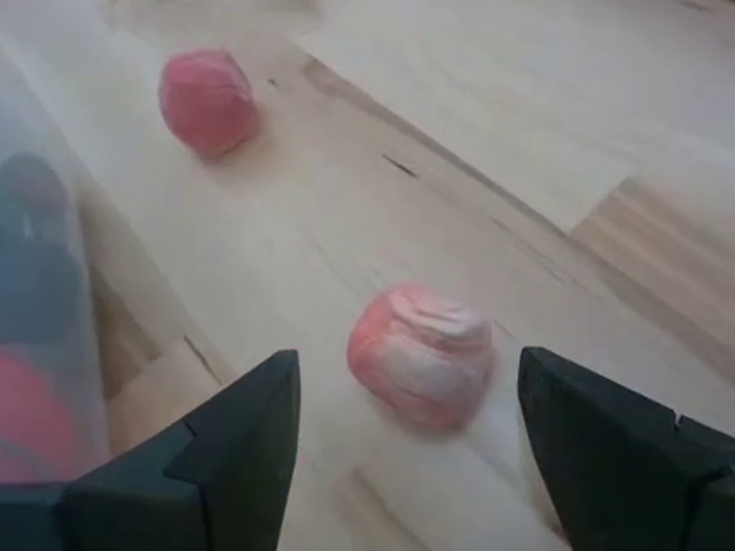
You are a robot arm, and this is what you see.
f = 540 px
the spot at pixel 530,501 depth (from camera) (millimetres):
114
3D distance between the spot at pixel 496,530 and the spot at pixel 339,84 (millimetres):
143
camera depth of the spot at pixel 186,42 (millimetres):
220
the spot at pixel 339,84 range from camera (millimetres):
185
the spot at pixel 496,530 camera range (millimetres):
113
